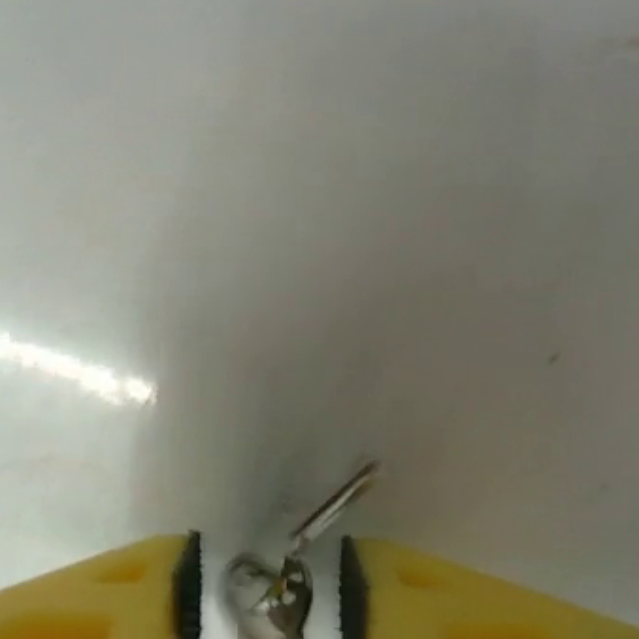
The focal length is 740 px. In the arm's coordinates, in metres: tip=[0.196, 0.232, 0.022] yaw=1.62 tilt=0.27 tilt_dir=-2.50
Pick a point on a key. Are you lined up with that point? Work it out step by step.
Key: at (272, 606)
Spot straight below the gripper: (282, 536)
Error right in the picture ≈ -0.001 m
Error up in the picture ≈ -0.010 m
Picture right, in the arm's axes = (cos(yaw), sin(yaw)) = (cos(1.62), sin(1.62)) = (-0.049, 0.999)
Picture up, in the arm's axes = (-sin(yaw), cos(yaw)) = (-0.999, -0.049)
Move = error right × picture right + error up × picture up = -0.001 × (-0.049, 0.999) + (-0.010) × (-0.999, -0.049) = (0.010, -0.001) m
Target = tip + move = (0.196, 0.232) + (0.010, -0.001) = (0.206, 0.231) m
Length of the move = √(0.010² + (-0.001)²) = 0.010 m
Lined up (within 0.02 m)? 0.010 < 0.02, so yes
